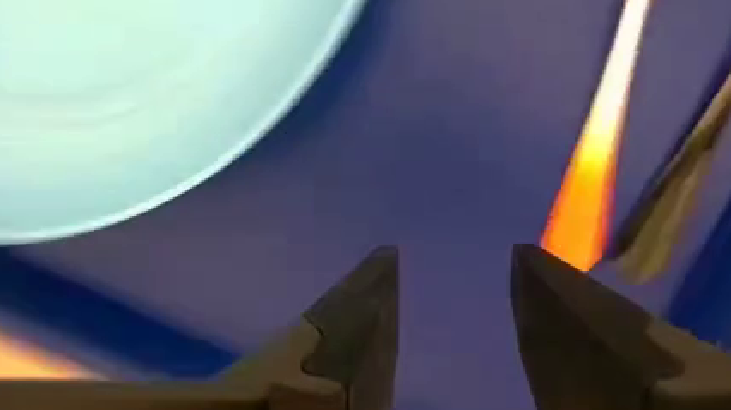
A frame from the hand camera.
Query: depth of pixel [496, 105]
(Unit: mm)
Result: 180 mm.
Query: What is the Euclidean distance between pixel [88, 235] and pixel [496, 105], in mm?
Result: I get 154 mm.
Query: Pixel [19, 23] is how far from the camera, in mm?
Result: 190 mm or so.
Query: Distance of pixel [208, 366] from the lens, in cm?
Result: The camera is 19.9 cm from pixel [208, 366].
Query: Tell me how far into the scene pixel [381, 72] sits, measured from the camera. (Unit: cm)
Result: Depth: 18.2 cm.
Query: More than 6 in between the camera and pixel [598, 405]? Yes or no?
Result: no
